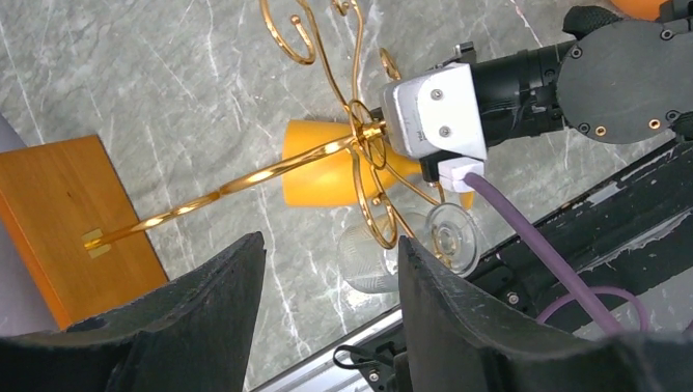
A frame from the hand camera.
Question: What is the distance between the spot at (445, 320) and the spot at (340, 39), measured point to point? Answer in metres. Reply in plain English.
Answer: Between the spot at (445, 320) and the spot at (340, 39), the distance is 0.400 meters.

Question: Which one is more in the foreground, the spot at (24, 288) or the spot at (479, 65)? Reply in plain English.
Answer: Of the spot at (24, 288) and the spot at (479, 65), the lower depth value goes to the spot at (479, 65).

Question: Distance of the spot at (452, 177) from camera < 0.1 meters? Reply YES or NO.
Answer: NO

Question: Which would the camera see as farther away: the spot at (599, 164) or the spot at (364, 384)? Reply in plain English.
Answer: Between the spot at (599, 164) and the spot at (364, 384), the greater distance from the camera belongs to the spot at (364, 384).

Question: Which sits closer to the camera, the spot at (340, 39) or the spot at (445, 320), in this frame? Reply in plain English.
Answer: In the comparison between the spot at (340, 39) and the spot at (445, 320), the closer to the camera is the spot at (445, 320).

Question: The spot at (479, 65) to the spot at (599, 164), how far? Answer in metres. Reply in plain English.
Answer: The vector from the spot at (479, 65) to the spot at (599, 164) has a length of 0.218 meters.

